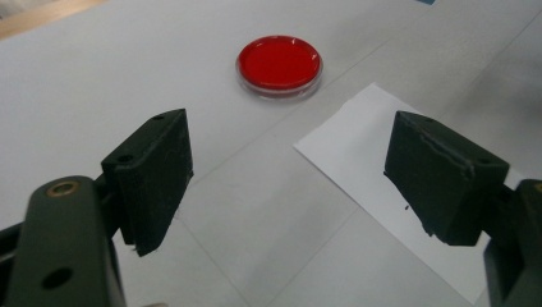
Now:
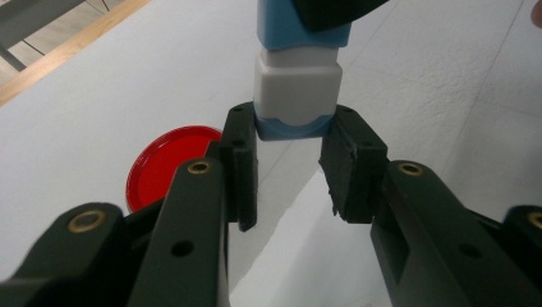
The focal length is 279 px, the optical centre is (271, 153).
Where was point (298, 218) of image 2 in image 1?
[356, 105]
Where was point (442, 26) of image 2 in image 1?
[475, 19]
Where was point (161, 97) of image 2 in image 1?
[255, 18]
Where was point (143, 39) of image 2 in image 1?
out of view
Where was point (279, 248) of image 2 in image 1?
[342, 118]
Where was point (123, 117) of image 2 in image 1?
[223, 24]
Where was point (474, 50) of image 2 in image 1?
[494, 39]
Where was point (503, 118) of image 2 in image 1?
[503, 80]
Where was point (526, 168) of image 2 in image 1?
[510, 108]
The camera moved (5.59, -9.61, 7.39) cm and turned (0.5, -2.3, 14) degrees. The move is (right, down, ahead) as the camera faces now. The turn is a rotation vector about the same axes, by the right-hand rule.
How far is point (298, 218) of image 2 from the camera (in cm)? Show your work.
Match in image 1: (356, 105)
Lens distortion: small
Without the rotation = (356, 105) rotated by (-0.5, 2.3, -14) degrees = (354, 86)
Parallax in y = 86 - 218 = -132 px
Pixels from centre = 86 - 153 = -67 px
Depth = (focal length × move down - pixels from centre × move ahead) / parallax = (279 × (-9.61) - (-67) × 7.39) / (-132) = (-2681.19 - (-495.13)) / (-132) = -2186.06 / (-132) = 16.6 cm
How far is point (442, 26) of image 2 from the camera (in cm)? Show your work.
Match in image 1: (475, 19)
Lens distortion: small
Without the rotation = (475, 19) rotated by (-0.5, 2.3, -14) degrees = (452, -29)
Parallax in y = -29 - 26 = -55 px
Pixels from centre = -29 - 153 = -182 px
Depth = (focal length × move down - pixels from centre × move ahead) / parallax = (279 × (-9.61) - (-182) × 7.39) / (-55) = (-2681.19 - (-1344.98)) / (-55) = -1336.21 / (-55) = 24.3 cm
